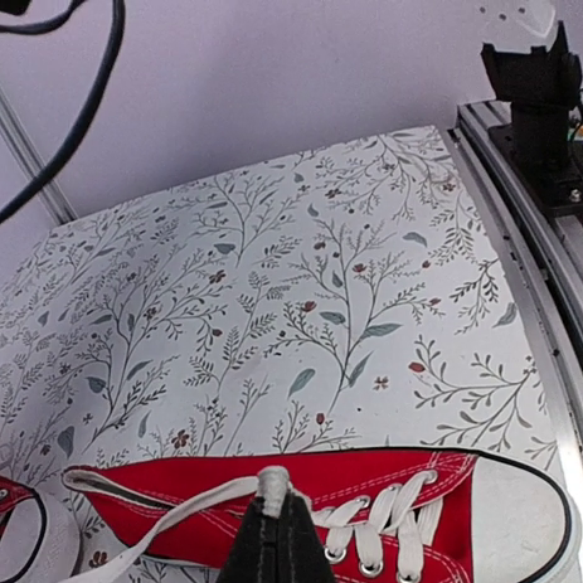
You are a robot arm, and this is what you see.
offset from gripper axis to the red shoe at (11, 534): Left: 0.166 meters / down: 0.136 meters.
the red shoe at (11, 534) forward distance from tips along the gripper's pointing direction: 0.058 meters.
